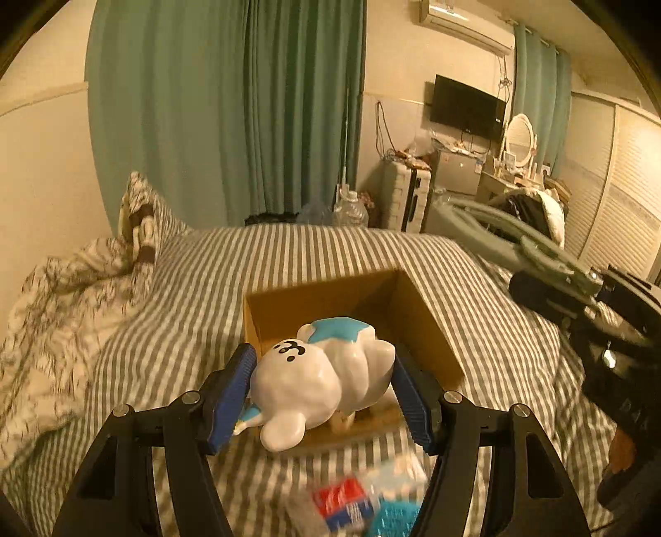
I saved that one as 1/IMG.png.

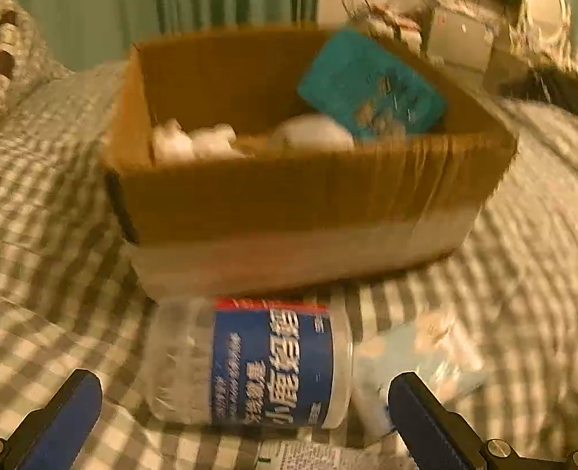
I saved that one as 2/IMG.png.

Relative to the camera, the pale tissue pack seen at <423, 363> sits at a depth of 16.1 centimeters.
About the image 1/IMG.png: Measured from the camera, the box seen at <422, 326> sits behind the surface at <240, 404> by 21.6 centimeters.
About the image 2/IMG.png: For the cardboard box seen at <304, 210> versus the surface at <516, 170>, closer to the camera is the cardboard box seen at <304, 210>.
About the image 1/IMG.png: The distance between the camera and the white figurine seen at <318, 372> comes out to 9.0 centimeters.
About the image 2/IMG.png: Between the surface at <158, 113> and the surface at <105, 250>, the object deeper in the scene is the surface at <158, 113>.
